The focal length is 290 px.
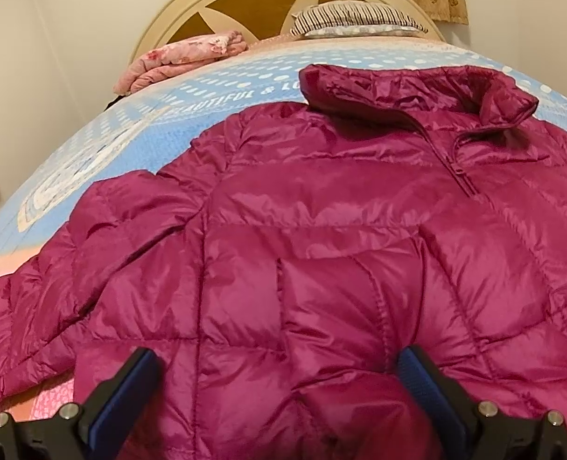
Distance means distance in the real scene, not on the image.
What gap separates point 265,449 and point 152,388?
47 millimetres

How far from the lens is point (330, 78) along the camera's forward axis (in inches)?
7.61

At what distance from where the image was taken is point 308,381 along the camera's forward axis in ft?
0.270

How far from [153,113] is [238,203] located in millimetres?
499

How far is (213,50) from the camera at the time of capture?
3.180ft

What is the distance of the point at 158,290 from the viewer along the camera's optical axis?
119 mm

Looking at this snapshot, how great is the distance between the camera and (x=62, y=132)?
152.4 centimetres

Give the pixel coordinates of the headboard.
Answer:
[236, 0]

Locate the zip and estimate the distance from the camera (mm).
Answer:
[456,168], 173 mm

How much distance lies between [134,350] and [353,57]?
71.8cm

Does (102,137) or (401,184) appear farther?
(102,137)

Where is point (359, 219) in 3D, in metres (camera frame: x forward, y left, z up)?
(0.134, -0.036, 0.006)

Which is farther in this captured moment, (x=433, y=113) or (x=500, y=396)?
(x=433, y=113)

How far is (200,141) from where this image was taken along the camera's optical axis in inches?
9.61

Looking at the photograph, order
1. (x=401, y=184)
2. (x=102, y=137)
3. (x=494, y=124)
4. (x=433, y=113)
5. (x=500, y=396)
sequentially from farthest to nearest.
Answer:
(x=102, y=137) > (x=433, y=113) > (x=494, y=124) > (x=401, y=184) > (x=500, y=396)

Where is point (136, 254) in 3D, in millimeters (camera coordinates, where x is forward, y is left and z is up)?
(143, 81, -12)

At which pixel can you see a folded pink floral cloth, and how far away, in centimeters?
(185, 57), 97.3 centimeters

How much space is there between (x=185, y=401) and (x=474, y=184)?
0.637 feet

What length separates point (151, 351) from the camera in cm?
9.2

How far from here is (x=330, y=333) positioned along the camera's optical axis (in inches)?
3.63
